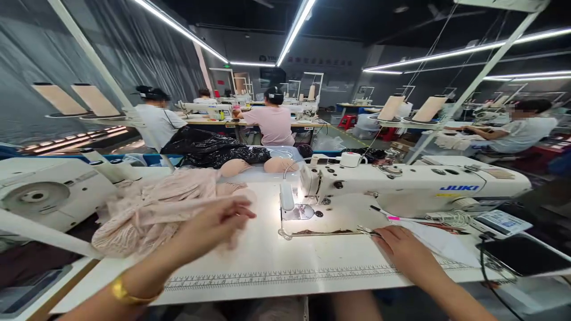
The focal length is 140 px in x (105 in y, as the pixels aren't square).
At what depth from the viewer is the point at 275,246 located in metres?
0.328

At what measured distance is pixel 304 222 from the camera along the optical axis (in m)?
0.397

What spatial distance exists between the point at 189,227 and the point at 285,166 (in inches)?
16.54

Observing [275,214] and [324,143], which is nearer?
[275,214]

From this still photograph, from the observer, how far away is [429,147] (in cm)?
193.8

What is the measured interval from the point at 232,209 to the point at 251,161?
1.236 ft

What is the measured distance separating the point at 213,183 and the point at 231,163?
0.451 feet

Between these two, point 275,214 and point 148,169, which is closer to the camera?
point 275,214

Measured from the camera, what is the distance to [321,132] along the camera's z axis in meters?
1.805

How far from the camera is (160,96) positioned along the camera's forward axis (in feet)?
3.659

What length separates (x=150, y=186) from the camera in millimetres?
442

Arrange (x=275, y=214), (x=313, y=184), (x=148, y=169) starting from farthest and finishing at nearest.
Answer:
(x=148, y=169)
(x=275, y=214)
(x=313, y=184)

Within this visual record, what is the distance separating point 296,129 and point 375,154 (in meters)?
1.218

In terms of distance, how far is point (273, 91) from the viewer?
112.7cm

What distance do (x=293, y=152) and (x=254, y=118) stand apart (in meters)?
0.700

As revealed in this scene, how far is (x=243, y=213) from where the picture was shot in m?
0.271

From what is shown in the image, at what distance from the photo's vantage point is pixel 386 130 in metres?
2.989

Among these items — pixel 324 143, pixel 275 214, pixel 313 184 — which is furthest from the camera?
pixel 324 143

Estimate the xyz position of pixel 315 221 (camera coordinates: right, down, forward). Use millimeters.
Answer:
(89, 237, 402)

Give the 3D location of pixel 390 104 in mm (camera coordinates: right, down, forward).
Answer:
(370, -262, 486)

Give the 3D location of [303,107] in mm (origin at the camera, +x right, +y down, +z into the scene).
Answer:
(195, -768, 1497)

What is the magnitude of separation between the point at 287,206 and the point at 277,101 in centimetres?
118.7
